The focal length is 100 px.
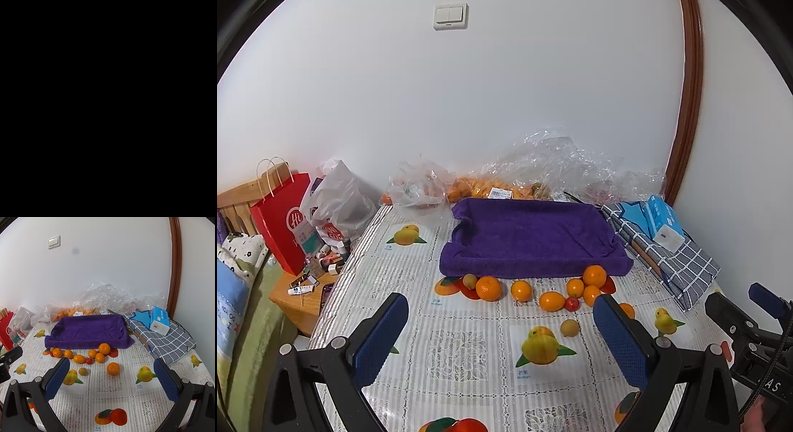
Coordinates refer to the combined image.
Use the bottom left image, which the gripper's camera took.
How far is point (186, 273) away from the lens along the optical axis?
440 mm

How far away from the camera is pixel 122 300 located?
0.629 m

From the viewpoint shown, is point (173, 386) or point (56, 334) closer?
point (173, 386)

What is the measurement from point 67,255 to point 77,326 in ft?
1.516

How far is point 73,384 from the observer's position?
264mm

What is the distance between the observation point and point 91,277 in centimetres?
59.3

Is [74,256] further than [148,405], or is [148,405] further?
[74,256]

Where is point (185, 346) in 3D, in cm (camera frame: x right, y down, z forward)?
(32.6, 9.1, 33.1)

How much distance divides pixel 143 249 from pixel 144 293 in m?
0.312

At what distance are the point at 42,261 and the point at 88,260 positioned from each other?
0.332 meters

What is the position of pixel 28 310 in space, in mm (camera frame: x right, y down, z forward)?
(-680, -128, 680)

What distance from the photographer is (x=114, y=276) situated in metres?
0.592

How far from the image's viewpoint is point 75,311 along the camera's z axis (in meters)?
0.614

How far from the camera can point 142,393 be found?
0.230 m

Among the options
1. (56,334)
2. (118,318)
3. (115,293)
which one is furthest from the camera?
(115,293)

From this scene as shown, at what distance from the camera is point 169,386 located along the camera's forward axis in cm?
6.5

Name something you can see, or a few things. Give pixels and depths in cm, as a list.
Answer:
- blue tissue pack (159, 320): 41.2 cm
- small brownish fruit (82, 371): 29.0 cm
- purple towel (88, 331): 49.0 cm
- checked grey cloth bag (164, 339): 40.0 cm
- small red fruit (89, 361): 32.8 cm

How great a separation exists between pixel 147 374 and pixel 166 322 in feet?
0.844
